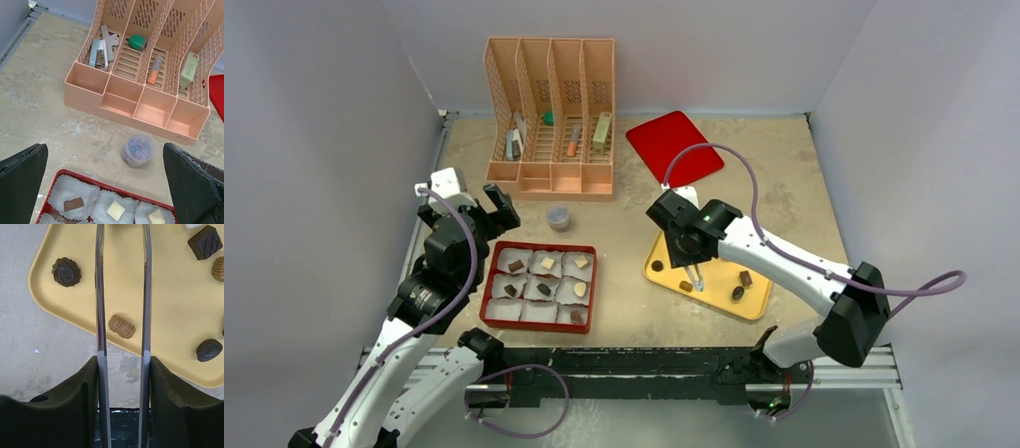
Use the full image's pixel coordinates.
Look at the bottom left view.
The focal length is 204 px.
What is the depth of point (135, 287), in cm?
23.3
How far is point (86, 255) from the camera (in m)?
0.209
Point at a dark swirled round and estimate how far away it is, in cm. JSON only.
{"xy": [66, 272], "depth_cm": 19.9}
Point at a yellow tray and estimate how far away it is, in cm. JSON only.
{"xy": [168, 303], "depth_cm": 24.8}
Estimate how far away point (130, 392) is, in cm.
31.1
